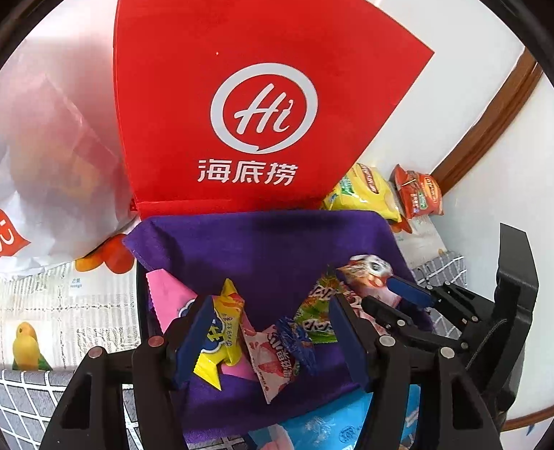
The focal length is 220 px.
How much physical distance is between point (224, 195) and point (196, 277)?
0.090 metres

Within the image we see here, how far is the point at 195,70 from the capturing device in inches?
4.29

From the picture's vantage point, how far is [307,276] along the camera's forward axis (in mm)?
255

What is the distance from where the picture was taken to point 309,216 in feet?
0.899

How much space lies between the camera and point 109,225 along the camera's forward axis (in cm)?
18.9

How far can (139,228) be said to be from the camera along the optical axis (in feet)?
0.616

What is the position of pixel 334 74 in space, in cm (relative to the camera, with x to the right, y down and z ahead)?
(4.3, -11.2, 13.3)

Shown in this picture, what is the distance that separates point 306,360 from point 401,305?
16.8 centimetres

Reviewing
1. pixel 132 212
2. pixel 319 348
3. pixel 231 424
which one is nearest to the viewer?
pixel 231 424

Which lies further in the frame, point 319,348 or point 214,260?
point 214,260

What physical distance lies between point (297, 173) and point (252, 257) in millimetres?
104

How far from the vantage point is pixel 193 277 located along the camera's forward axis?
213mm

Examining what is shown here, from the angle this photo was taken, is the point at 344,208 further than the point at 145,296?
Yes

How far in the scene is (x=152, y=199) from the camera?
19.4 cm

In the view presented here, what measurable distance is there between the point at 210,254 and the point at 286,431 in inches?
7.45

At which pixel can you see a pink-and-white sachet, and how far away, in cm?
(266, 354), 15.6 cm

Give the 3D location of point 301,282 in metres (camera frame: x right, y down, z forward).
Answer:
(0.028, 0.066, 0.248)

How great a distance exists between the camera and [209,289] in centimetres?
21.3
